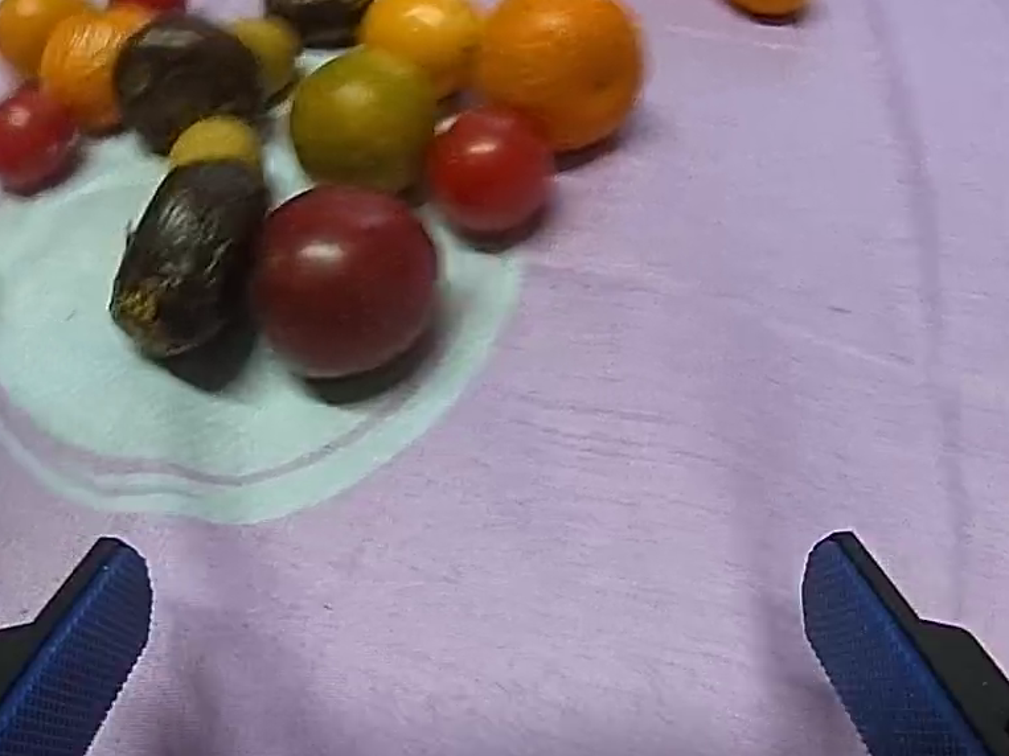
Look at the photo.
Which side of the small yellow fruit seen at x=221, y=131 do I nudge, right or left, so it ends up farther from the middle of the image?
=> right
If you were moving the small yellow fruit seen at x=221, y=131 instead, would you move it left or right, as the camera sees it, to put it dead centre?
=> right
